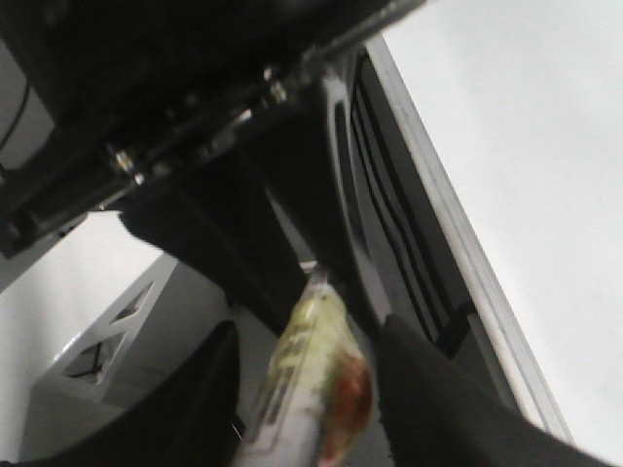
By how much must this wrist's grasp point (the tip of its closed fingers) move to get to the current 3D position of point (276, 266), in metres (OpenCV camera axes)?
(-0.012, -0.020, 0.018)

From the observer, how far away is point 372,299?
130 mm

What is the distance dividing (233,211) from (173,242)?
0.017m

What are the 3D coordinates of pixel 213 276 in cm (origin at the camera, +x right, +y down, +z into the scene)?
(-2.7, 1.4, 12.6)

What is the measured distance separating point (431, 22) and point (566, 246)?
0.253 m

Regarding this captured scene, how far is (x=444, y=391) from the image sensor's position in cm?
8.0

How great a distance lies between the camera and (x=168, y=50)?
9.5 cm

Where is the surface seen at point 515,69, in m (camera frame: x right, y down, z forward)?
(0.154, -0.118, 0.370)

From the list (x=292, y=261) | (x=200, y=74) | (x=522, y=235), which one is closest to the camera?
(x=200, y=74)

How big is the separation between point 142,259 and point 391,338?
40.5cm

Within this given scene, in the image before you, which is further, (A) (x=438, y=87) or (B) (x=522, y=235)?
(A) (x=438, y=87)

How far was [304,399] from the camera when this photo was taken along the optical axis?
85 mm

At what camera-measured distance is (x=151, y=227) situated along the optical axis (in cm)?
11.9

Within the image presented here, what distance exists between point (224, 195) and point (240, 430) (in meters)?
0.057

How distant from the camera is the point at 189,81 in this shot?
0.103m

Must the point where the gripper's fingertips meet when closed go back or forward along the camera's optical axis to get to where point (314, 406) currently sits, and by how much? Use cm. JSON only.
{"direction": "back", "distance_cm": 3.1}

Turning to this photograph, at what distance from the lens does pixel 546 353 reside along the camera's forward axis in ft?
0.915

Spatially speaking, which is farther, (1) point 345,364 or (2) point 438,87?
(2) point 438,87

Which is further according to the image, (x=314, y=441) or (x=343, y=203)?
(x=343, y=203)

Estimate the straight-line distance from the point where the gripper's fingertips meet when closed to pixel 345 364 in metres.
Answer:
0.016

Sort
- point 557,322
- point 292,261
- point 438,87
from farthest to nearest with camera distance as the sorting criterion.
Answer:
point 438,87
point 557,322
point 292,261

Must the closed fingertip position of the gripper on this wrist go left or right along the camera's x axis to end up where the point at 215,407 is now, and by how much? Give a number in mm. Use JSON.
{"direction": "left", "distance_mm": 18}

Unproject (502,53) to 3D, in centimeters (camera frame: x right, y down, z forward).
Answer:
(14.9, -13.5, 38.3)

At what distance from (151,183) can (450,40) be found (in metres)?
0.380

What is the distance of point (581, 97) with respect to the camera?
0.329 metres

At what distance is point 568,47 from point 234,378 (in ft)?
1.180

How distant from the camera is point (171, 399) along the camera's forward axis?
7.8 cm
